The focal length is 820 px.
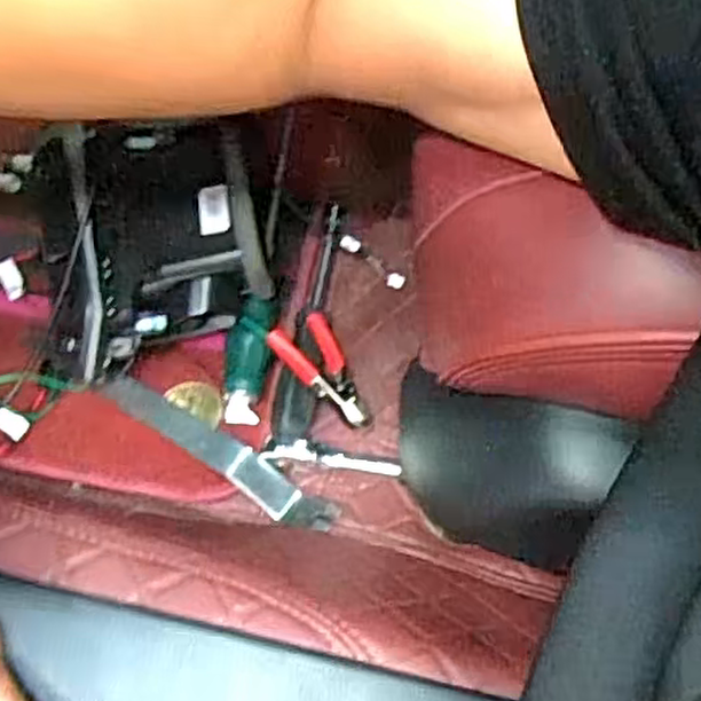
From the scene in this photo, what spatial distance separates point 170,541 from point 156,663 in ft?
0.200

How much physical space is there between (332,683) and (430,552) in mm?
128

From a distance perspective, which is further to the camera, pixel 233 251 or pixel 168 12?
pixel 233 251

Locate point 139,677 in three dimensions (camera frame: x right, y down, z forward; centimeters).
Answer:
(-8.7, 13.5, 33.2)

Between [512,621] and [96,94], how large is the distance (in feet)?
0.982

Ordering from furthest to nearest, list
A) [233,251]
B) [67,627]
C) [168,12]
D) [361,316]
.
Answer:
1. [361,316]
2. [233,251]
3. [67,627]
4. [168,12]

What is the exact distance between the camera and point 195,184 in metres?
0.471

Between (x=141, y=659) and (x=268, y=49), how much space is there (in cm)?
24.4

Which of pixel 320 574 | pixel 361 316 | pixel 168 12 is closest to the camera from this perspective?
pixel 168 12

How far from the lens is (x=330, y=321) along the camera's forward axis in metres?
0.523

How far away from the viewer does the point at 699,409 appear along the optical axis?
8.50 inches

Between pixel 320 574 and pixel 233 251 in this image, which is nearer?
pixel 320 574

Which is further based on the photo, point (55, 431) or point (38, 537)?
point (55, 431)

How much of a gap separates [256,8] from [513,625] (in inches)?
11.61

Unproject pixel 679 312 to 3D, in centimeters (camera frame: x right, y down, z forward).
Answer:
(10.5, -1.2, 26.6)

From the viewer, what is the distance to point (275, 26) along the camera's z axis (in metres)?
0.270

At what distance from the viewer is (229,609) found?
1.157 feet

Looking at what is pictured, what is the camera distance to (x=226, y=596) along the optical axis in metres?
0.357

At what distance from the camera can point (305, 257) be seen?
540mm

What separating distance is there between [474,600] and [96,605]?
0.598ft

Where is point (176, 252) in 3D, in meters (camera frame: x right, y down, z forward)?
(-0.100, -0.056, 0.466)

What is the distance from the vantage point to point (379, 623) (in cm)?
36.1

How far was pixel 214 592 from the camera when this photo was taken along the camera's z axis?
1.174ft
